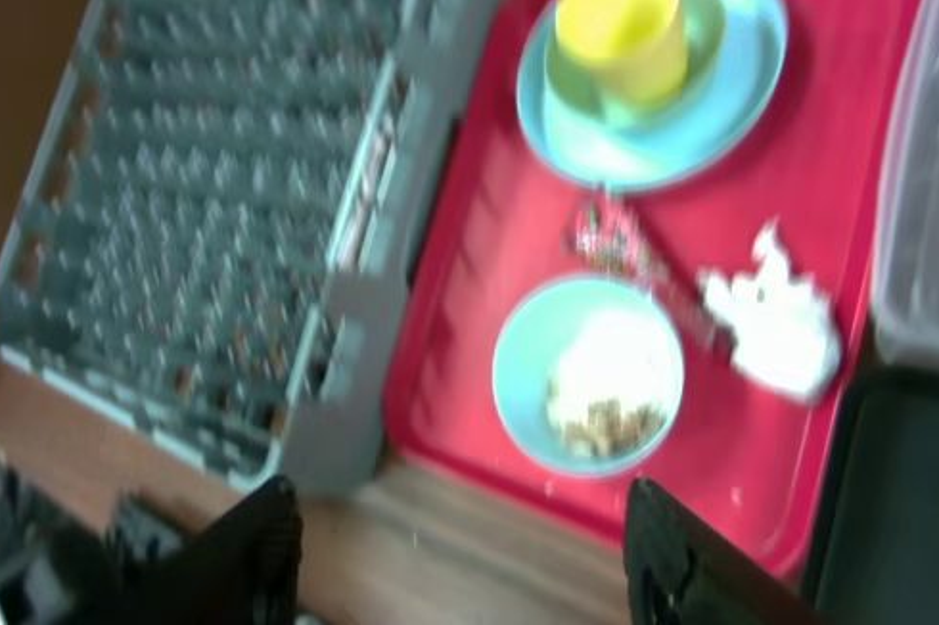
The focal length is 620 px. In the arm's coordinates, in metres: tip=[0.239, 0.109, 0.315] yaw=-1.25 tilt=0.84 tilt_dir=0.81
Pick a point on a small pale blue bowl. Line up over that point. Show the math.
Small pale blue bowl: at (554, 309)
Spot straight below the gripper: (716, 473)
Error right in the image: about -0.088 m
Error up in the image: about 0.104 m
Image right, in the arm's axes = (cos(yaw), sin(yaw)) = (cos(-1.25), sin(-1.25)) = (0.315, -0.949)
Image up, in the arm's axes = (-sin(yaw), cos(yaw)) = (0.949, 0.315)
Move = error right * image right + error up * image up = -0.088 * (0.315, -0.949) + 0.104 * (0.949, 0.315) = (0.071, 0.116) m
Goal = tip + move = (0.239, 0.109) + (0.071, 0.116) = (0.310, 0.225) m
Distance to move = sqrt(0.071^2 + 0.116^2) = 0.136 m
Lined up before moving (within 0.02 m)? 0.136 >= 0.02, so no
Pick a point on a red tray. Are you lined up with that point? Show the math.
Red tray: at (738, 462)
Spot straight below the gripper: (716, 473)
Error right in the image: about 0.013 m
Error up in the image: about 0.006 m
Image right, in the arm's axes = (cos(yaw), sin(yaw)) = (cos(-1.25), sin(-1.25)) = (0.315, -0.949)
Image up, in the arm's axes = (-sin(yaw), cos(yaw)) = (0.949, 0.315)
Move = error right * image right + error up * image up = 0.013 * (0.315, -0.949) + 0.006 * (0.949, 0.315) = (0.010, -0.010) m
Goal = tip + move = (0.239, 0.109) + (0.010, -0.010) = (0.249, 0.099) m
Distance to move = sqrt(0.010^2 + (-0.010)^2) = 0.014 m
Lined up (within 0.02 m)? 0.014 < 0.02, so yes
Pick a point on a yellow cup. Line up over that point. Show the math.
Yellow cup: at (618, 4)
Spot straight below the gripper: (716, 473)
Error right in the image: about -0.016 m
Error up in the image: about 0.269 m
Image right, in the arm's axes = (cos(yaw), sin(yaw)) = (cos(-1.25), sin(-1.25)) = (0.315, -0.949)
Image up, in the arm's axes = (-sin(yaw), cos(yaw)) = (0.949, 0.315)
Move = error right * image right + error up * image up = -0.016 * (0.315, -0.949) + 0.269 * (0.949, 0.315) = (0.250, 0.100) m
Goal = tip + move = (0.239, 0.109) + (0.250, 0.100) = (0.489, 0.209) m
Distance to move = sqrt(0.250^2 + 0.100^2) = 0.269 m
Lined up before moving (within 0.02 m)? 0.269 >= 0.02, so no
